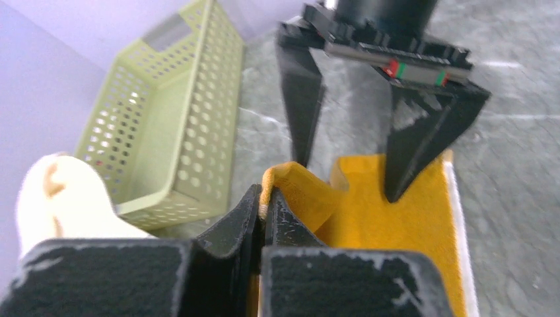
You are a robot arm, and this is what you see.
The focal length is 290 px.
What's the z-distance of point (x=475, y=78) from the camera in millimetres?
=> 220 millimeters
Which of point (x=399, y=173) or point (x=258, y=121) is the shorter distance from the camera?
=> Point (x=399, y=173)
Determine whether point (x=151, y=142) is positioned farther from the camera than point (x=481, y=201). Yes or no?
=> Yes
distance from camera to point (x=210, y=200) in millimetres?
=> 274 millimeters
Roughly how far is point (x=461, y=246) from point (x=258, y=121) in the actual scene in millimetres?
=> 230 millimeters
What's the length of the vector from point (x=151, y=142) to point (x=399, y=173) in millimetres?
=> 368 millimeters
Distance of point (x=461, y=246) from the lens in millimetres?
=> 175 millimeters
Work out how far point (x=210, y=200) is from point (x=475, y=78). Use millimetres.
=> 247 millimeters
